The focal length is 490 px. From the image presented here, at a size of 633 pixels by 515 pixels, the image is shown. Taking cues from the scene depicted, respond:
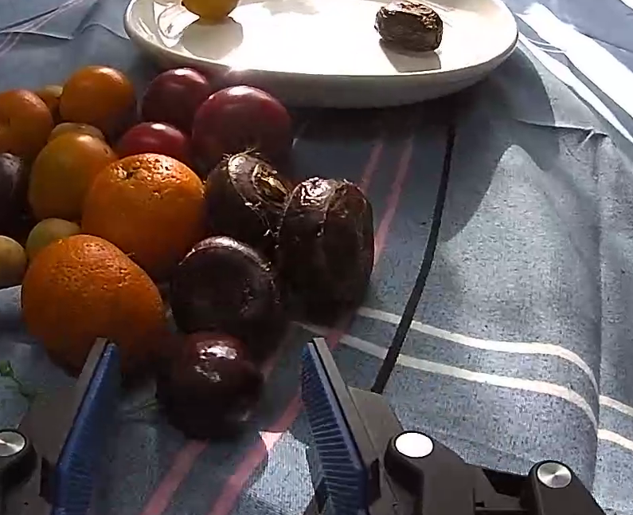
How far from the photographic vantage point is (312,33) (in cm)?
30.6

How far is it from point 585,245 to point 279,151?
0.137 meters

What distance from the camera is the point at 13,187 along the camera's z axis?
0.542ft

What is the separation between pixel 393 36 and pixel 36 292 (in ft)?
0.851

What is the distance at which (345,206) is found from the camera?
0.149 metres

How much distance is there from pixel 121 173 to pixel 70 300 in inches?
2.19

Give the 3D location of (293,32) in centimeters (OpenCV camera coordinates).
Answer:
(-1.1, -15.1, 30.7)

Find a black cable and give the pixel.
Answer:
[429,242]

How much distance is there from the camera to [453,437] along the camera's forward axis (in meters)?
0.127

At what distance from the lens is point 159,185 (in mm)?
153

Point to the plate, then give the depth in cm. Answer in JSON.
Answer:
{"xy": [321, 87], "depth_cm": 20.9}

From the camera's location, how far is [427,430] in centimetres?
13.1

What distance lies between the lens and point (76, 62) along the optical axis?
0.279 m

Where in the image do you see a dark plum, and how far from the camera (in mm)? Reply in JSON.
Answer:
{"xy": [209, 383], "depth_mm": 114}

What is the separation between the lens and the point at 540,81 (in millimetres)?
267

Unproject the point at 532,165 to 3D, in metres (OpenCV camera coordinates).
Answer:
(0.100, -0.039, 0.206)

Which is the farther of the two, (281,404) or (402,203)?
(402,203)

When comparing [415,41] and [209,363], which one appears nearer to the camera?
[209,363]

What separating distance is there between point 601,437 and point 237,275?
12.7 centimetres

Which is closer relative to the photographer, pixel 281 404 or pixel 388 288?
pixel 281 404
